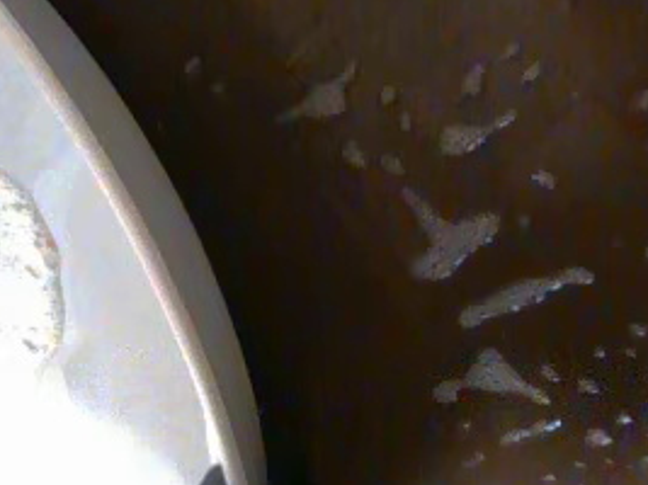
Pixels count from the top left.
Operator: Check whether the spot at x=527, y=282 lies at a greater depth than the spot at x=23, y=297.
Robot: no
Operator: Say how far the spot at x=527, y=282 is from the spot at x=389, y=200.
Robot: From the spot at x=527, y=282 to the spot at x=389, y=200 it is 1.6 cm.
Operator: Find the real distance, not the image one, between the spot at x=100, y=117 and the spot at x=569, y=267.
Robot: The spot at x=569, y=267 lies at a distance from the spot at x=100, y=117 of about 5.1 cm.
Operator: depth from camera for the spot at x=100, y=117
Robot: The spot at x=100, y=117 appears at a camera distance of 8.5 cm.
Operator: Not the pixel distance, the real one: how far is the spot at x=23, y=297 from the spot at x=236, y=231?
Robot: The estimated distance from the spot at x=236, y=231 to the spot at x=23, y=297 is 3.6 cm.
